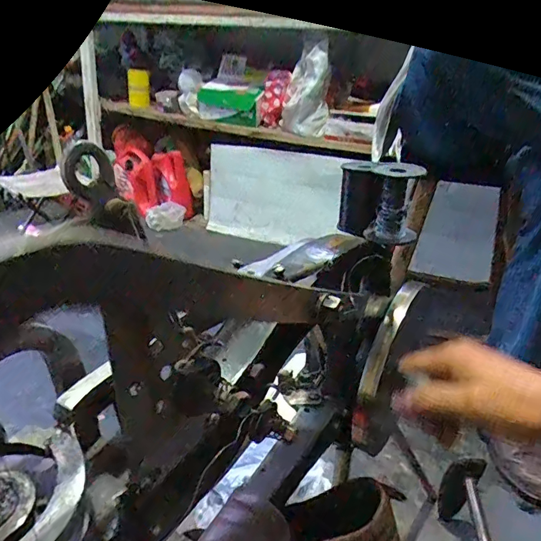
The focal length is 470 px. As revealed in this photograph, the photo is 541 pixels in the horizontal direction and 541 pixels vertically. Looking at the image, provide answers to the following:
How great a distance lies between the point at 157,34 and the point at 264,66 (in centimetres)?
36.6

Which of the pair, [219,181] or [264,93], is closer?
[264,93]

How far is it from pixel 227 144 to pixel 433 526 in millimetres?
1275

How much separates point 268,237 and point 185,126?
20.80 inches

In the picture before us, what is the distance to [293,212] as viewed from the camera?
1.763m

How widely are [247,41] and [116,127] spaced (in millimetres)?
611

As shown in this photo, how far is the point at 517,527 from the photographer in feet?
2.751

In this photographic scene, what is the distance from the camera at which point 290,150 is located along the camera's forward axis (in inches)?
62.38

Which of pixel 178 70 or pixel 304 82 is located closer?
pixel 304 82

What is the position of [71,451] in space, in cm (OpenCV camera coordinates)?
(-6.7, 6.1, 15.6)

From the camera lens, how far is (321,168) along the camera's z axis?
159.7 centimetres

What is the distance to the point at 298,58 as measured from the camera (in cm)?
130.0

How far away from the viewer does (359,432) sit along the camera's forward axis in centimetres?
44.9

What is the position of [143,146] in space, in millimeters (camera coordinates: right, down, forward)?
(-474, -460, 1732)

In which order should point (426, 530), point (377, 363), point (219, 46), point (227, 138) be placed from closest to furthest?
1. point (377, 363)
2. point (426, 530)
3. point (219, 46)
4. point (227, 138)

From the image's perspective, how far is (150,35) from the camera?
1466 millimetres

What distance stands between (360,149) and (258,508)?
1277 mm

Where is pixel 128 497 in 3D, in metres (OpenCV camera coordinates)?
(-0.055, 0.088, 0.181)

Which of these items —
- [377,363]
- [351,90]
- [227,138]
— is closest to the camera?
[377,363]

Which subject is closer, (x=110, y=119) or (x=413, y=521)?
(x=413, y=521)

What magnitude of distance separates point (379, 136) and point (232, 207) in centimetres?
85.4

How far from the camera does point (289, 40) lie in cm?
128.4

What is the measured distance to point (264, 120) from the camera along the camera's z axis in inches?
60.06
